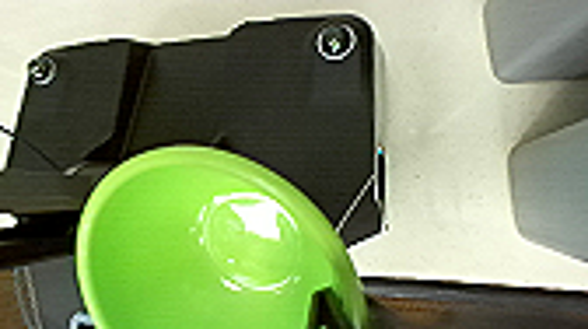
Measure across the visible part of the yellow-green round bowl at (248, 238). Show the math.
Physical size ≈ 11.0 cm
Edges: (78, 238), (341, 238)
Size in pixels = 341 - 78 = 263 px
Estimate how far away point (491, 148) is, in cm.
67.2
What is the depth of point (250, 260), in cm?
15.8
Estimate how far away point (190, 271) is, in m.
0.16
